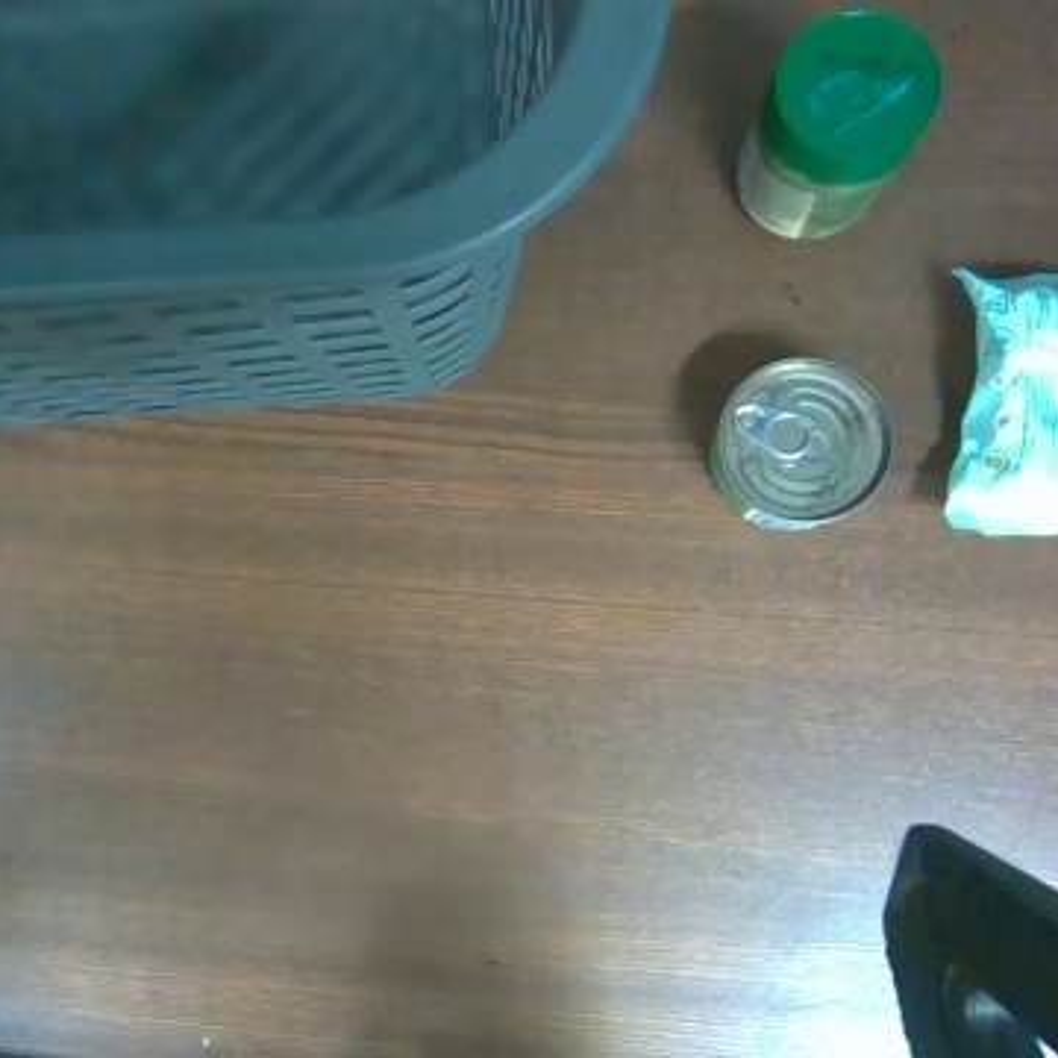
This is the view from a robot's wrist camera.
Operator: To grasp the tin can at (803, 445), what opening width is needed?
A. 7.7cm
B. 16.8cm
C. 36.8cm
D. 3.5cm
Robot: A.
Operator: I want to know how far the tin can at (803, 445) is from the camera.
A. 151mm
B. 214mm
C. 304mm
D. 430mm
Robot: D.
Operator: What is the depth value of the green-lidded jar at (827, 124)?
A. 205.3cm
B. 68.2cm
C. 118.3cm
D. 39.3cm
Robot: D.
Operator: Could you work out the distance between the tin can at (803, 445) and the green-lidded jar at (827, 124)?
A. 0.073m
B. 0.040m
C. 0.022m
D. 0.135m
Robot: D.
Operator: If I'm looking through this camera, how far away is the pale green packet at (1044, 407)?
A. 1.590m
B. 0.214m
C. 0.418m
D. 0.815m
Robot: C.
